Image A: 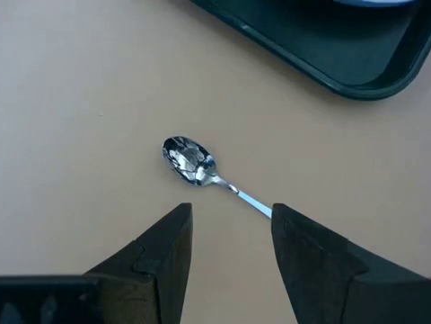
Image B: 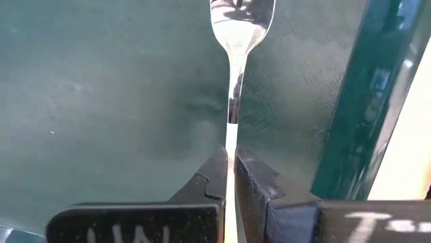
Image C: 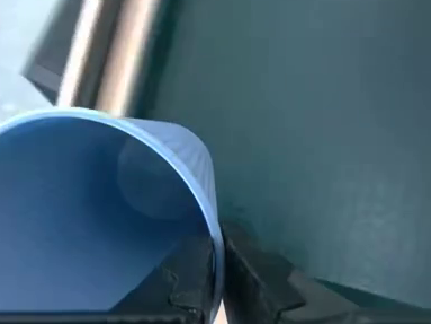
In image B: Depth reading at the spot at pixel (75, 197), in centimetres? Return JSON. {"result_cm": 17.1}
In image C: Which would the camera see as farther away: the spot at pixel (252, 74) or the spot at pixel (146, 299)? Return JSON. {"result": "spot at pixel (252, 74)"}
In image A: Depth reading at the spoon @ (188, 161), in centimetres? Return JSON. {"result_cm": 25.9}
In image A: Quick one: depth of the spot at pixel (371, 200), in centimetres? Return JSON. {"result_cm": 29.3}
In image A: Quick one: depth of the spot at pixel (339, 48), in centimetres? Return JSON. {"result_cm": 30.1}
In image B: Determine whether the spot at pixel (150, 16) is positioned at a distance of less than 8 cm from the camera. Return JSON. {"result": false}
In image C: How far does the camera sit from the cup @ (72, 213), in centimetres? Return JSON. {"result_cm": 15.3}
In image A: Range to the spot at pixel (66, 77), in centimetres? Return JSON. {"result_cm": 27.8}
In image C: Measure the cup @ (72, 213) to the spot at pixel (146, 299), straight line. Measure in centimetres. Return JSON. {"result_cm": 10.6}
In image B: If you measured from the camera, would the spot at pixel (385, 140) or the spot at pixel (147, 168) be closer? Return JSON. {"result": "spot at pixel (385, 140)"}
